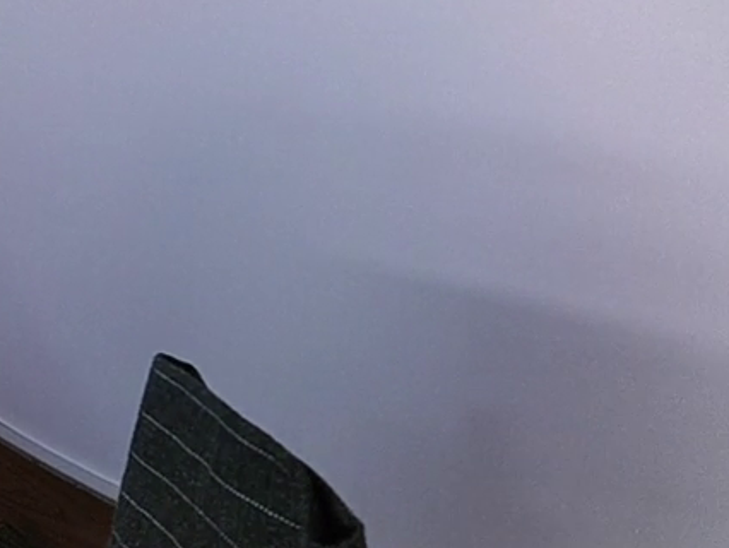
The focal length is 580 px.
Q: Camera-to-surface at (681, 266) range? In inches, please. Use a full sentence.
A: From the viewpoint of this photo, the surface at (681, 266) is 12.1 inches away.
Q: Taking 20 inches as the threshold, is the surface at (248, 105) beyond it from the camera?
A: no
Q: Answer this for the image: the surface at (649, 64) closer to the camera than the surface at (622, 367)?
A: yes
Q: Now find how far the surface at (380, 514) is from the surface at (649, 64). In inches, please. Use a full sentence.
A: The estimated distance from the surface at (380, 514) to the surface at (649, 64) is 16.5 inches.
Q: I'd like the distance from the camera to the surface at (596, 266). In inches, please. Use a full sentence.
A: The estimated depth of the surface at (596, 266) from the camera is 13.0 inches.
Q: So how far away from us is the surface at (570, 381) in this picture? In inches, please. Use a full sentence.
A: The camera is separated from the surface at (570, 381) by 14.5 inches.
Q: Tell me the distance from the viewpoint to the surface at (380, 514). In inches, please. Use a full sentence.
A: The distance from the camera to the surface at (380, 514) is 19.5 inches.
